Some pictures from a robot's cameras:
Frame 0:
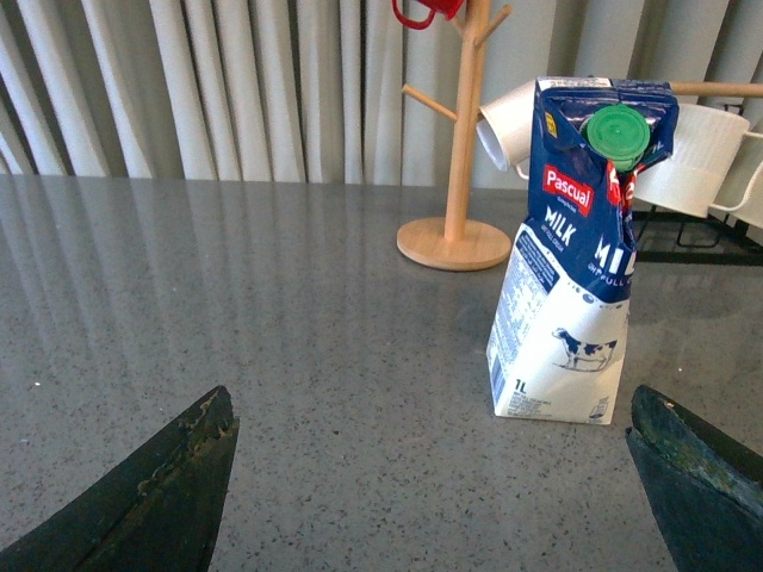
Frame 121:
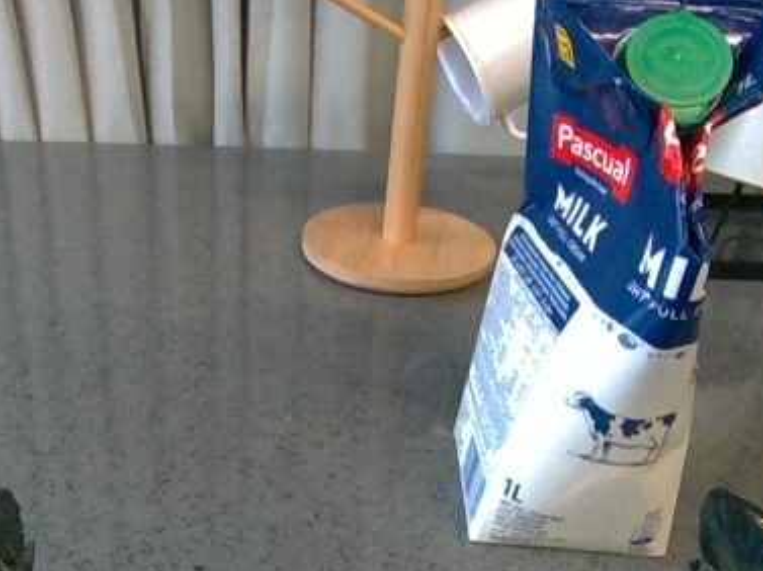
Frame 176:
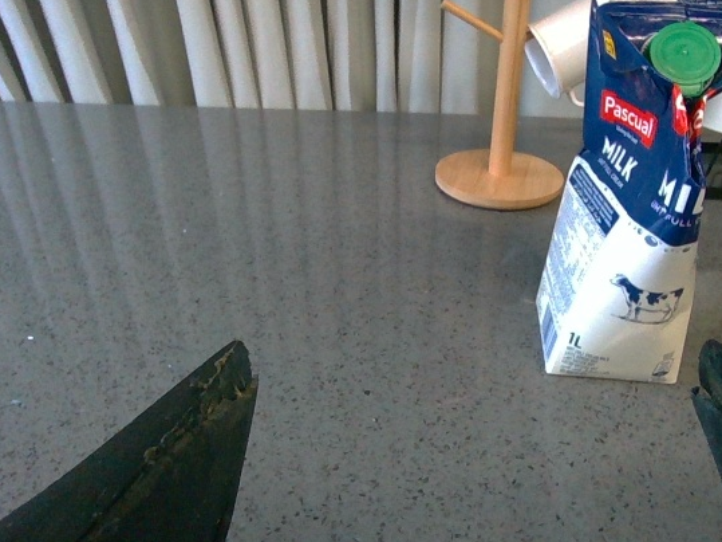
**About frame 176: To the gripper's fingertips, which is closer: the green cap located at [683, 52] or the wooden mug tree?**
The green cap

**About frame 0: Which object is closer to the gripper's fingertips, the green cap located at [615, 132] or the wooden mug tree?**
The green cap

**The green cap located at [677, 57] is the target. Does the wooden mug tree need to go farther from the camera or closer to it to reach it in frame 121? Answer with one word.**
Closer

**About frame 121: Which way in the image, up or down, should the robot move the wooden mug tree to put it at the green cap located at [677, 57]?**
Up

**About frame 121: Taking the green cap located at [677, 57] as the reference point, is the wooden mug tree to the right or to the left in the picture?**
Left

